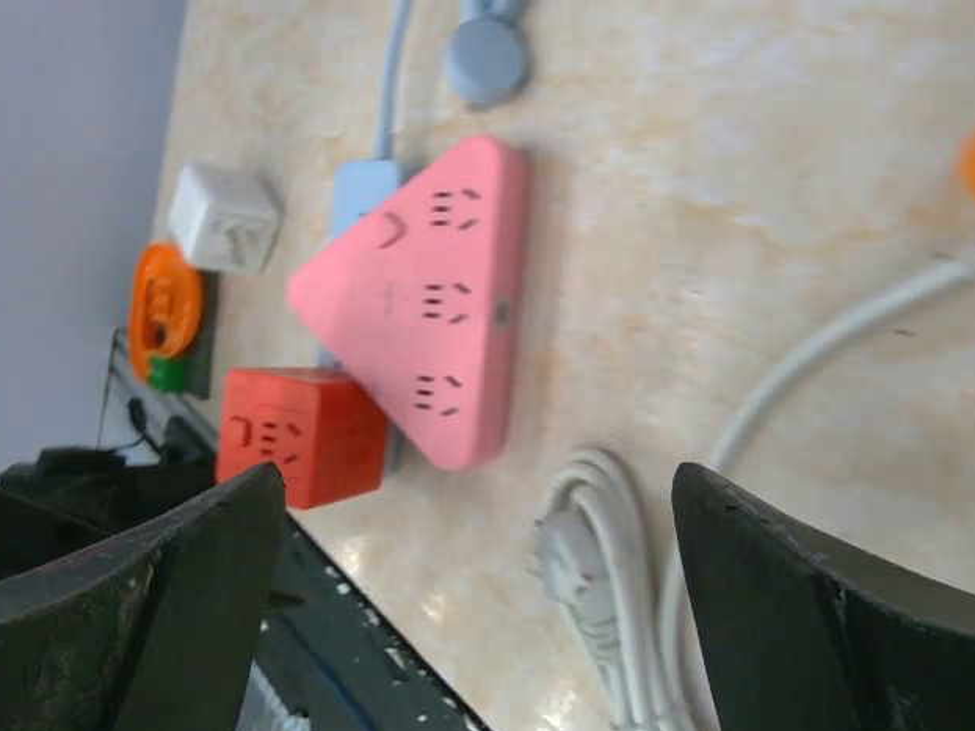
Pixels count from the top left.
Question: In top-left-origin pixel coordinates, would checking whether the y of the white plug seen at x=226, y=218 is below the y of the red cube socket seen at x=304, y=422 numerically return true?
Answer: Yes

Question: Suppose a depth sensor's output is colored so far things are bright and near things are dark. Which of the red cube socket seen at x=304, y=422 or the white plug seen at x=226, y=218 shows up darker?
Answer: The red cube socket

